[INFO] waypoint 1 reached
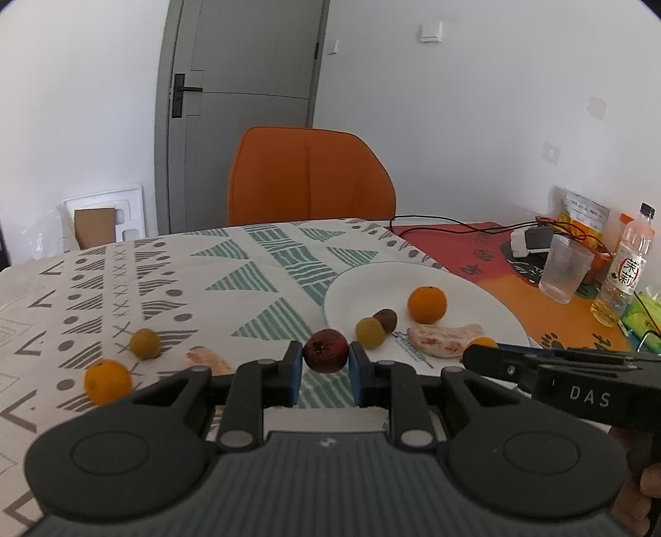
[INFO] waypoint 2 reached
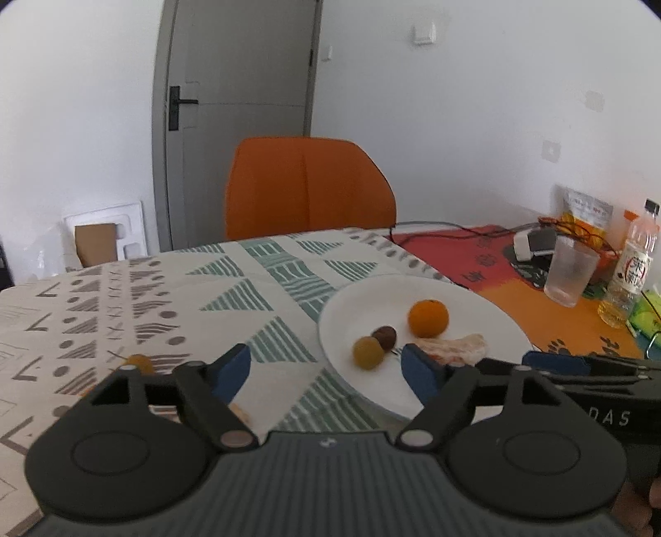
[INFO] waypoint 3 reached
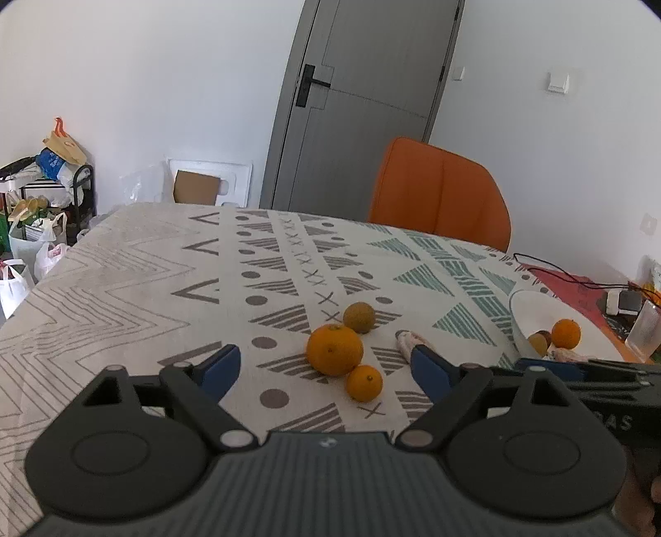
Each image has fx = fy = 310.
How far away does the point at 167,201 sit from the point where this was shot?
around 53 inches
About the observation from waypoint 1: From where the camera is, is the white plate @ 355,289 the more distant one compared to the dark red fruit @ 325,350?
yes
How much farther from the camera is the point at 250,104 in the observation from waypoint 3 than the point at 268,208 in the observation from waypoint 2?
25 inches
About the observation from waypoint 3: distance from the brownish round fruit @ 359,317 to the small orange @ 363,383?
around 3 inches
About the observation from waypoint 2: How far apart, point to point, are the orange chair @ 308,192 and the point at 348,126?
around 30 inches
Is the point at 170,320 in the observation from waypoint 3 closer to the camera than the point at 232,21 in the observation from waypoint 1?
yes
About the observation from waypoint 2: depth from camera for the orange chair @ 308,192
around 31 inches
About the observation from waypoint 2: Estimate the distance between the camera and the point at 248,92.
around 54 inches
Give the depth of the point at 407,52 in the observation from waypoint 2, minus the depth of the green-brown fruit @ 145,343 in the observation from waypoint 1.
28 inches
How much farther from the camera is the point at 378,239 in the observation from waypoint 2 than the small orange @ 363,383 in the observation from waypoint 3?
13 inches
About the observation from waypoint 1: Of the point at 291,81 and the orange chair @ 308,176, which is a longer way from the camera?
the point at 291,81
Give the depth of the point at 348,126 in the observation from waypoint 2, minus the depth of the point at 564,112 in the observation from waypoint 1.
32 inches
